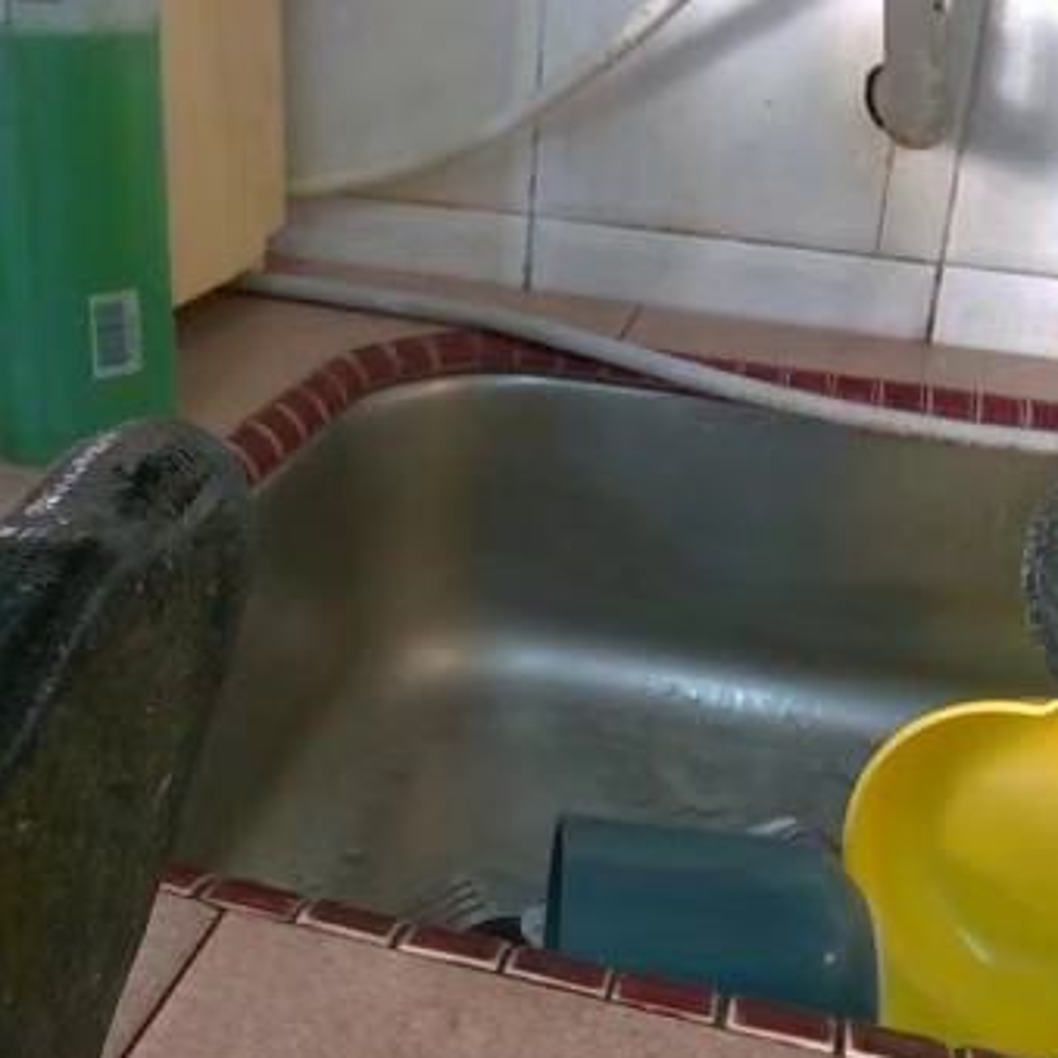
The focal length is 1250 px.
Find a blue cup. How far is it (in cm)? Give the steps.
Pixel: (750, 915)
Opposite edges: (550, 876), (875, 941)
Size in the image = sqrt((875 - 550)^2 + (941 - 876)^2) = 331 px
Physical size: about 9.6 cm
Depth = focal length * physical size / size in the image = 1250 * 9.6 / 331 = 36.3 cm
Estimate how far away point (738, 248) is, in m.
0.585
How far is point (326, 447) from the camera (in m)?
0.466
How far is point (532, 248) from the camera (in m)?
0.606
